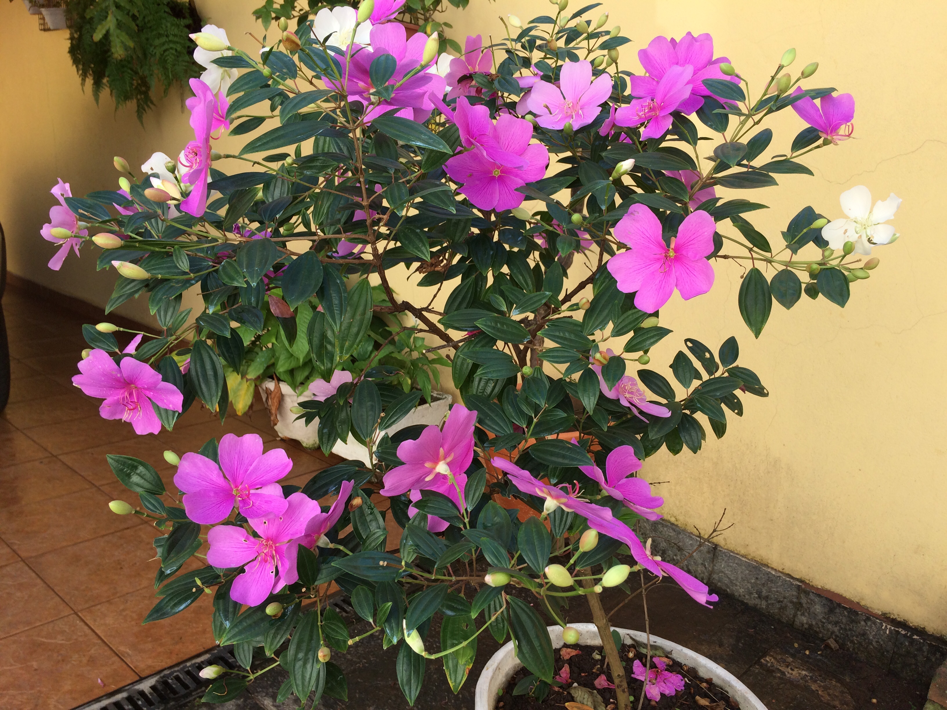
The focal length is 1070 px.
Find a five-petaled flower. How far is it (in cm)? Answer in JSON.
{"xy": [233, 480], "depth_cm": 74.7}
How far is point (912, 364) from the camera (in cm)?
130.3
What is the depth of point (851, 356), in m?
1.367
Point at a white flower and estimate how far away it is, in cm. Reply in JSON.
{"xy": [863, 221], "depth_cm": 82.0}
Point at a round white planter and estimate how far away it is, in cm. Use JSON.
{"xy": [350, 446], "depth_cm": 194.2}
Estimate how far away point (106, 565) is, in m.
1.639
